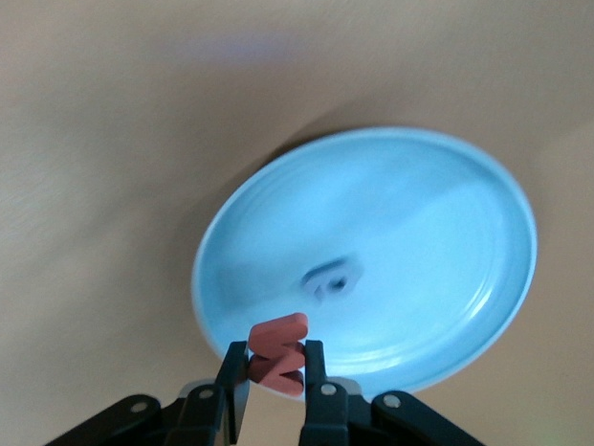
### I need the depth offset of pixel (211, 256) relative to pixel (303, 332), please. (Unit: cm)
Pixel (211, 256) is farther by 5.8 centimeters.

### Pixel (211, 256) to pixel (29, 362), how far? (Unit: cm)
Close to 17.4 centimeters.

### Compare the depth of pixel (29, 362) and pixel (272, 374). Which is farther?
Pixel (29, 362) is further away.

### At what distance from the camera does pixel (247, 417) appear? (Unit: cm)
Its depth is about 30.7 centimeters.

